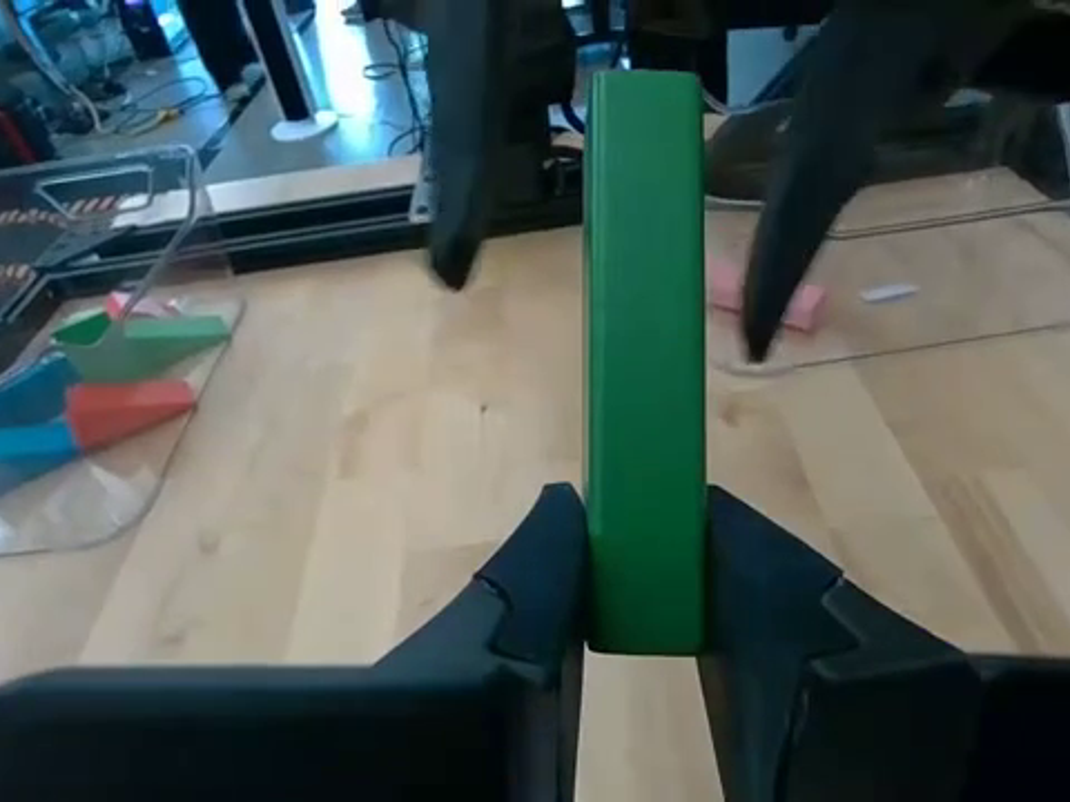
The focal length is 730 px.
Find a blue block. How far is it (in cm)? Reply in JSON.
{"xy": [5, 457], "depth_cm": 39.1}
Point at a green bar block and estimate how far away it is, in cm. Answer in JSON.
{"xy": [645, 468], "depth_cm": 8.9}
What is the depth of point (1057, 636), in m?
0.264
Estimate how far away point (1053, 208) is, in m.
0.467
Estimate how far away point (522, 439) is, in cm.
37.8
